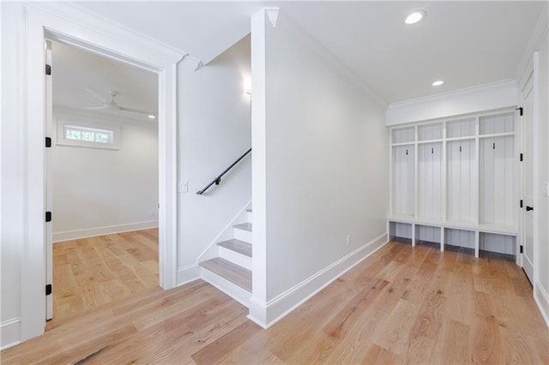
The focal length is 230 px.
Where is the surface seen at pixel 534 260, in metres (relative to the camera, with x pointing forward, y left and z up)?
(2.18, -2.47, -0.74)

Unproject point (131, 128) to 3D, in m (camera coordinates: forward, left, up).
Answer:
(5.12, 3.19, 1.22)

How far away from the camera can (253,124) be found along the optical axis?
6.10 feet

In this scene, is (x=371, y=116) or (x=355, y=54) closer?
(x=355, y=54)

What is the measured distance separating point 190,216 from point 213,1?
6.53 ft

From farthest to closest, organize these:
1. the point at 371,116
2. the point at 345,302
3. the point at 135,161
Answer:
the point at 135,161 > the point at 371,116 > the point at 345,302

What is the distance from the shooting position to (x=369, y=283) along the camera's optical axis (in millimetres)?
2508

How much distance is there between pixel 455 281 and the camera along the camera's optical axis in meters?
2.54

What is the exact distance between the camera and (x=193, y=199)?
259cm

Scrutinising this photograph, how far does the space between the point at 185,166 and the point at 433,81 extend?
341cm

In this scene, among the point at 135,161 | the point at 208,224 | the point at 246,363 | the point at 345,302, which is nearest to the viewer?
the point at 246,363

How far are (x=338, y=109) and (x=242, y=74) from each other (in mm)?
1363

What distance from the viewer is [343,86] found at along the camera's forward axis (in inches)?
109

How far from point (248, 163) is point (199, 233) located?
1.14 m

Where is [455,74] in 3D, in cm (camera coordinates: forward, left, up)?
(291, -229, 137)

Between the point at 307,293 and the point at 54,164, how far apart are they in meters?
5.06

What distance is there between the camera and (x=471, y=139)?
11.8ft

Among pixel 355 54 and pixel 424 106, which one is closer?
pixel 355 54

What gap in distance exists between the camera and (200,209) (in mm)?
2650

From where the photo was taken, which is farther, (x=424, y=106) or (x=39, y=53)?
(x=424, y=106)

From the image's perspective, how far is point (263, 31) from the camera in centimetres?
177

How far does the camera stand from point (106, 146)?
188 inches

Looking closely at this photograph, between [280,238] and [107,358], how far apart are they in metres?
1.36
